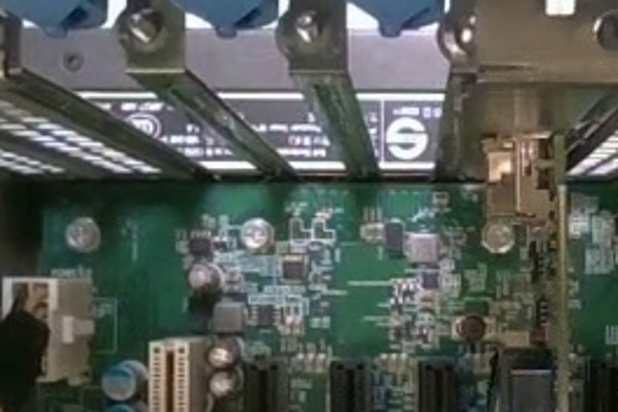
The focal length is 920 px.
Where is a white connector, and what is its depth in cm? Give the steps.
Position in the image: (59, 303)
Edge pixels: (47, 277), (47, 380)
Apparent size = 380 - 277 = 103 px
Real size ≈ 2.3 cm
Distance from the camera = focal length × real size / apparent size = 920 × 2.3 / 103 = 20.5 cm
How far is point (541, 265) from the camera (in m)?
0.225
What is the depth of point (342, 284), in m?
0.226
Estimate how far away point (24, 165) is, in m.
0.195
